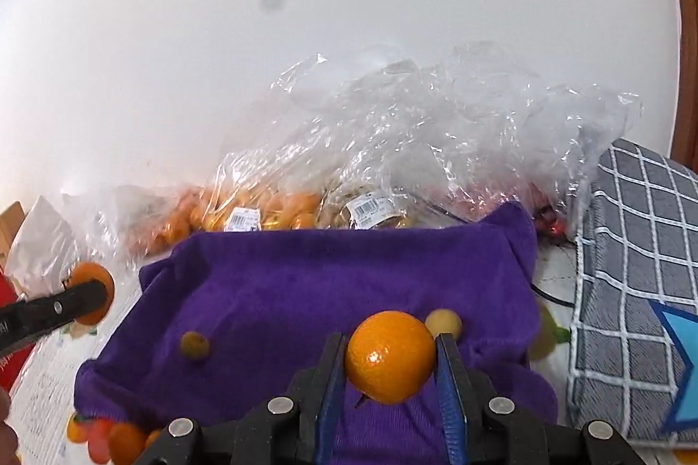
### How wide is the smaller orange at (391, 356), for grasping purposes?
Options: 0.107 meters | 0.017 meters | 0.057 meters | 0.031 meters
0.031 meters

### please estimate depth for the smaller orange at (391, 356)
Options: 0.284 meters | 0.174 meters | 0.107 meters | 0.066 meters
0.107 meters

